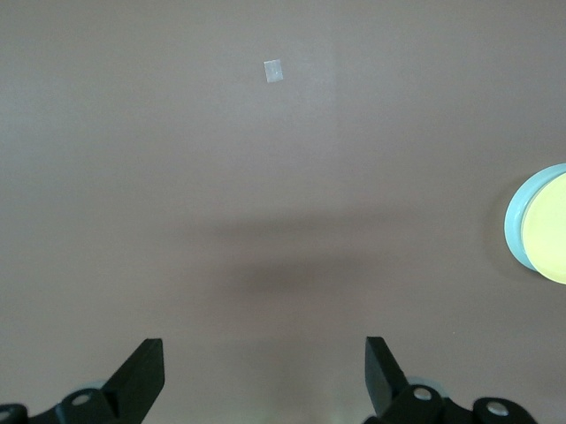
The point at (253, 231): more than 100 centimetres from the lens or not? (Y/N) N
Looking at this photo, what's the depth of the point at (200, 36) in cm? 50.1
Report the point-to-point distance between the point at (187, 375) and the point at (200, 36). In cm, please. 57.6
